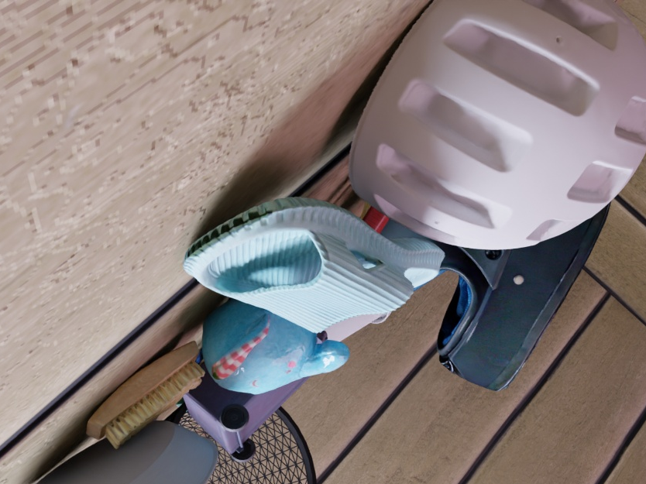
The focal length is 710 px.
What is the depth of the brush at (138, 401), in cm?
62.9
